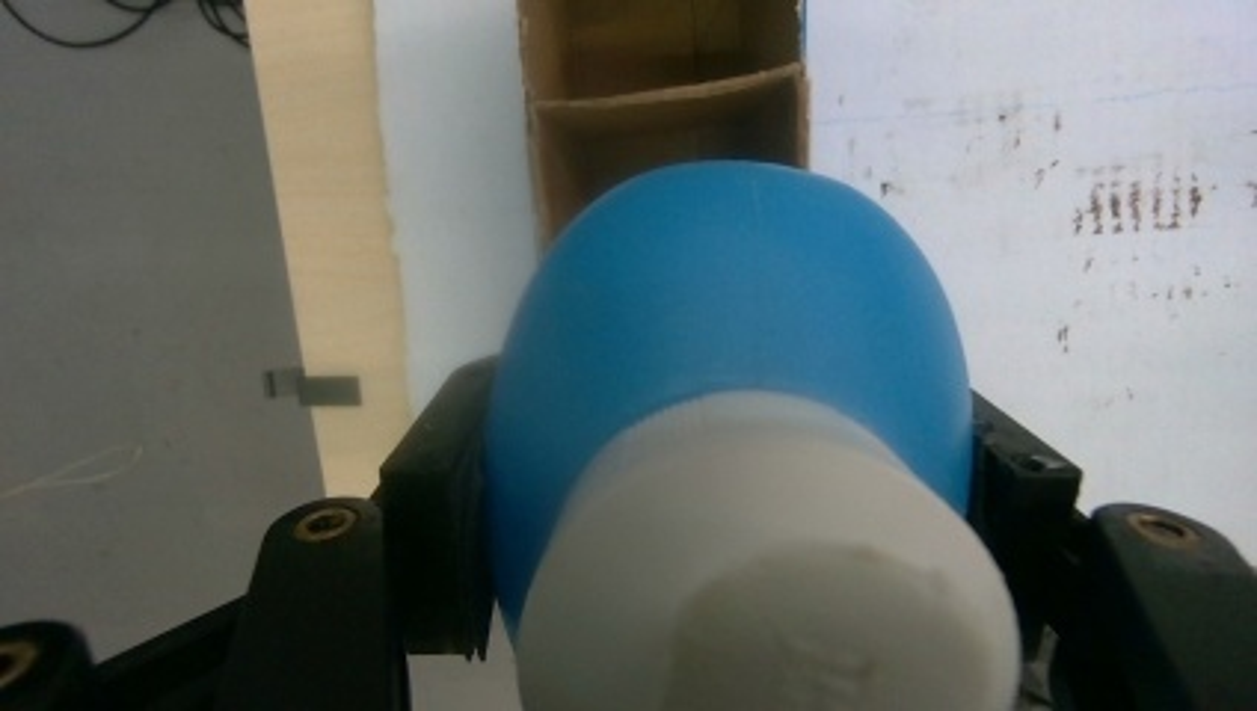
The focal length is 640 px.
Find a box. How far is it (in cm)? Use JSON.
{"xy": [704, 63], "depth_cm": 36.9}
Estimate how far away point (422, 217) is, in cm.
39.8
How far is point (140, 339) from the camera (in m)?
1.02
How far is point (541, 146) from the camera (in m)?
0.23
